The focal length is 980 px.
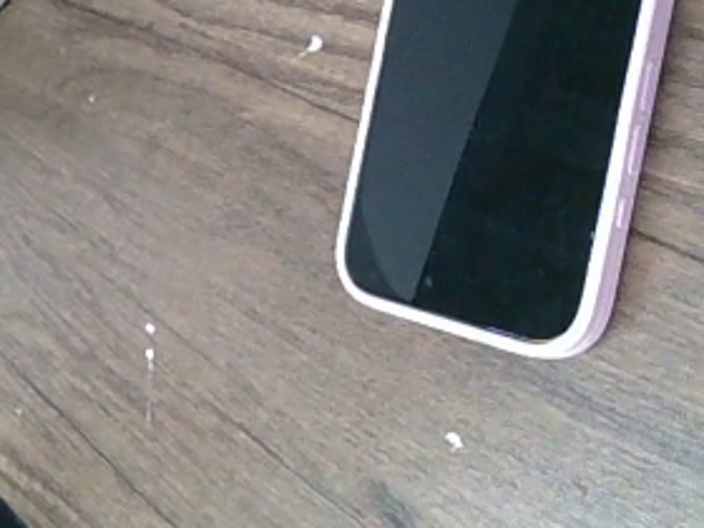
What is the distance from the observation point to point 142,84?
1.116ft

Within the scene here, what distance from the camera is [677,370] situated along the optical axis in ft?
0.701

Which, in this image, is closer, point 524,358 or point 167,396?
point 524,358

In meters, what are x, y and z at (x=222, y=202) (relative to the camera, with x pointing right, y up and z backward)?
(-0.041, 0.020, -0.309)

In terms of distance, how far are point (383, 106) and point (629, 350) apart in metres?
0.087

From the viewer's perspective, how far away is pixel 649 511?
0.216 m

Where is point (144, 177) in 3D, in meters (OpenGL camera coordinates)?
(-0.071, 0.030, -0.335)

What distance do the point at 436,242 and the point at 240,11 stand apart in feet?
0.384

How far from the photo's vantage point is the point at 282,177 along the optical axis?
0.292 metres

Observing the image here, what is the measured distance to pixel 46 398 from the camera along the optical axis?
0.362 meters

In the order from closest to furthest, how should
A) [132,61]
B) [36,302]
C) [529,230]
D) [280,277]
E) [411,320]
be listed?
[529,230] < [411,320] < [280,277] < [132,61] < [36,302]

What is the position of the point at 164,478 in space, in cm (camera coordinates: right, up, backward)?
(-5.9, -6.7, -31.8)

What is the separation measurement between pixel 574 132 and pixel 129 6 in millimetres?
195

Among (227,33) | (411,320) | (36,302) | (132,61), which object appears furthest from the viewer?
(36,302)

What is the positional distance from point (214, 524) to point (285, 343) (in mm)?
60

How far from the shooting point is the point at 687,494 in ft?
0.693

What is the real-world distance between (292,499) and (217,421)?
37 millimetres

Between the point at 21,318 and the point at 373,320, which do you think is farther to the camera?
the point at 21,318

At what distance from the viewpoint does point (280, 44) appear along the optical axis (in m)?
0.297

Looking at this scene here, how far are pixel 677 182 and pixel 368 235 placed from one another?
79mm

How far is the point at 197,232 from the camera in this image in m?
0.316

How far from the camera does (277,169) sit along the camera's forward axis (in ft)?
0.965

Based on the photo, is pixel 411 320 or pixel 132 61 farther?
pixel 132 61
